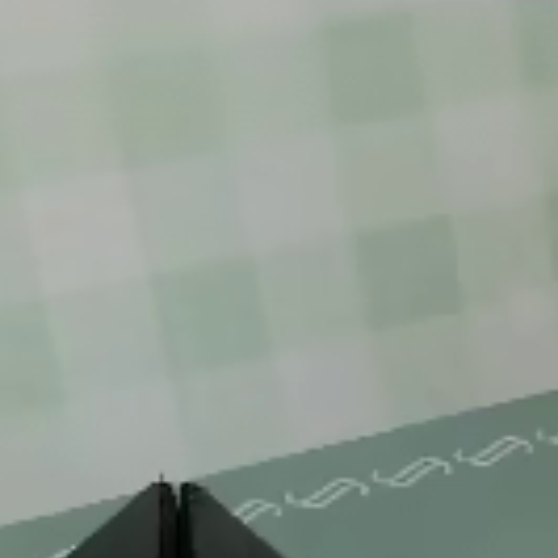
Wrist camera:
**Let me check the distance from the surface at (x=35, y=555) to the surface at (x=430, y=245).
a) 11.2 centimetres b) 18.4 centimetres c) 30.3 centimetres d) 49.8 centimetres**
b

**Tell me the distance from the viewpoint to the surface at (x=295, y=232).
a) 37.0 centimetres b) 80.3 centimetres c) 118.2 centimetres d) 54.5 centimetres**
a

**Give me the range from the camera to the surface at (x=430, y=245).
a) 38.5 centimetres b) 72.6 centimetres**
a

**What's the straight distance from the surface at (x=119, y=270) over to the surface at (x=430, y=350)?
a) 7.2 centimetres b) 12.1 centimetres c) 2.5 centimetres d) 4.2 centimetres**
b

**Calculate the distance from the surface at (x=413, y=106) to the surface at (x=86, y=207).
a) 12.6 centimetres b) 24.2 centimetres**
a

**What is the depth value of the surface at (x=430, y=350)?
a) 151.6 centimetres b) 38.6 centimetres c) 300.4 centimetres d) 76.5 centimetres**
b

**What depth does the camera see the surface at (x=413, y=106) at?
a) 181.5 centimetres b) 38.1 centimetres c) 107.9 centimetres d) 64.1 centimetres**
b

